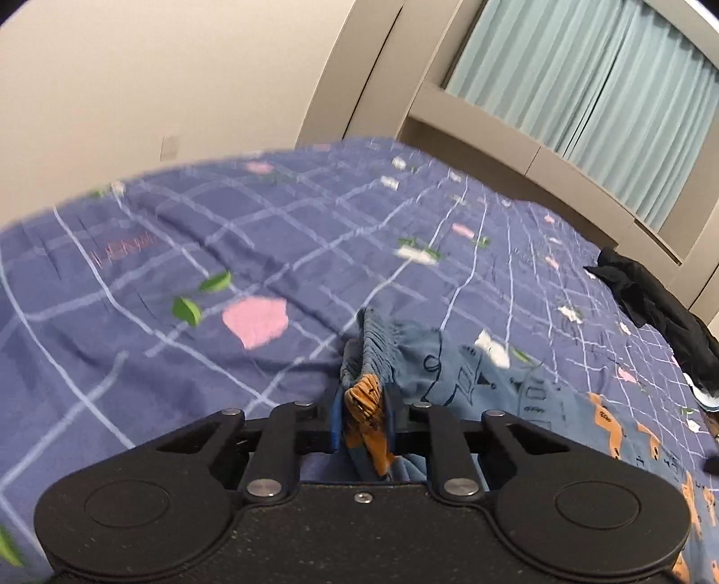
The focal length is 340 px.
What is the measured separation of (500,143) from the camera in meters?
1.462

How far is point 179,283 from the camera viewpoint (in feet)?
0.661

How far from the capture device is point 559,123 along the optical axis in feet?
5.266

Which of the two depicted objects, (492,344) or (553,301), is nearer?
(492,344)

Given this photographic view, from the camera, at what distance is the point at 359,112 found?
158.7cm

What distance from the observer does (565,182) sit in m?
1.429

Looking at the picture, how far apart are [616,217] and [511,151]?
693 mm

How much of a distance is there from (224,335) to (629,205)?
2463 mm

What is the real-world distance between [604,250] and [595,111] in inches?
53.29

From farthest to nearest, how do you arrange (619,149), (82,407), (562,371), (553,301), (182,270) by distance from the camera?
1. (619,149)
2. (553,301)
3. (562,371)
4. (182,270)
5. (82,407)

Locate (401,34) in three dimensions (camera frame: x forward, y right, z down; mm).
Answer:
(1300, 192, -1436)

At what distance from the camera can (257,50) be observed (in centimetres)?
101.5

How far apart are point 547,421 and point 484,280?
24.5 cm

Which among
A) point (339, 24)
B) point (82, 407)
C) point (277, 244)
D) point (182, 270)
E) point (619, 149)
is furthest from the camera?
point (619, 149)

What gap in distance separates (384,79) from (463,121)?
1.536 ft

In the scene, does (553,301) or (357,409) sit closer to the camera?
(357,409)

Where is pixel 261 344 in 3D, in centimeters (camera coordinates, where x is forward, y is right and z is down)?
(18.9, -6.0, 2.0)

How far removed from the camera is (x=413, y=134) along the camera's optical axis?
166.9 centimetres

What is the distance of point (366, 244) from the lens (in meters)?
0.353

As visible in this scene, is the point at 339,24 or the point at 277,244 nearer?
the point at 277,244

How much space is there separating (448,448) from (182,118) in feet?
4.331

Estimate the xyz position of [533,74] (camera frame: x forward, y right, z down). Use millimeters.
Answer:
(1517, 1058, -1477)

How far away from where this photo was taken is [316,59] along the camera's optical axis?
4.523ft
